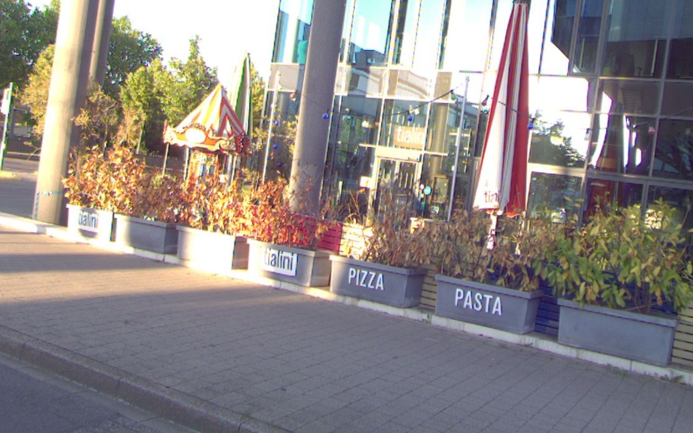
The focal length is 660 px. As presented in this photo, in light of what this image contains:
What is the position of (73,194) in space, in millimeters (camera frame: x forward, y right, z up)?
(10200, -4139, 326)

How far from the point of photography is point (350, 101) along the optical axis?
1873cm

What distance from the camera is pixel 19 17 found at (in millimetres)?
69040

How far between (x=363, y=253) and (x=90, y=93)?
719 cm

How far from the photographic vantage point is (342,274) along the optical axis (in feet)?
24.7

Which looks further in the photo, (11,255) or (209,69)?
(209,69)

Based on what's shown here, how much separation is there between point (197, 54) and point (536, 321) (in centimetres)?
2756

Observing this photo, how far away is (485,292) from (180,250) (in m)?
4.24

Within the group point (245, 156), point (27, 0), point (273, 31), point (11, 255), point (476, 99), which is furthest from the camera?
point (27, 0)

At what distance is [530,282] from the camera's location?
21.4ft

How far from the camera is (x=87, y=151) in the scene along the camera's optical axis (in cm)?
1200

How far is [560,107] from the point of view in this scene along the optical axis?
48.6 feet

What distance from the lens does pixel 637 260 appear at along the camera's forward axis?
230 inches

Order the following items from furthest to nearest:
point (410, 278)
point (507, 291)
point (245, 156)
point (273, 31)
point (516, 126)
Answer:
point (273, 31), point (245, 156), point (516, 126), point (410, 278), point (507, 291)

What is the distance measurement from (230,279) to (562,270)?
410cm

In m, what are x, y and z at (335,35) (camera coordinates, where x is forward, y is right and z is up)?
(11.77, -0.20, 3.14)

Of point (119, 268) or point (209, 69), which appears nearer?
point (119, 268)

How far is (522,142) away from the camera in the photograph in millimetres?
10426

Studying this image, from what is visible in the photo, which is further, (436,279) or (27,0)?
(27,0)

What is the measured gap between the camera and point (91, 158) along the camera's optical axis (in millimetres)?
12027

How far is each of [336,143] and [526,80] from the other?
8212 mm

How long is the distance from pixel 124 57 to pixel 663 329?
76364 mm

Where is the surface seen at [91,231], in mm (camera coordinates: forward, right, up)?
(9912, -3745, -206)
